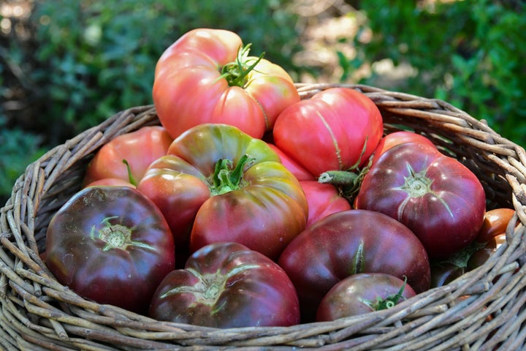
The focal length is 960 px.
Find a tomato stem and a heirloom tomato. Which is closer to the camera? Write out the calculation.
Tomato stem: pixel (386, 300), depth ≈ 58.7 cm
Heirloom tomato: pixel (226, 191), depth ≈ 69.0 cm
Depths: 58.7 < 69.0
Closer to the camera: tomato stem
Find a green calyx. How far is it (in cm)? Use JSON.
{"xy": [348, 177], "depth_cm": 74.8}
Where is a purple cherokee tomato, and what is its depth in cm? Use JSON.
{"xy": [227, 290], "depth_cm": 59.4}
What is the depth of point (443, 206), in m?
0.665
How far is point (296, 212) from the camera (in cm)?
68.0
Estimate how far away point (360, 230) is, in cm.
64.1
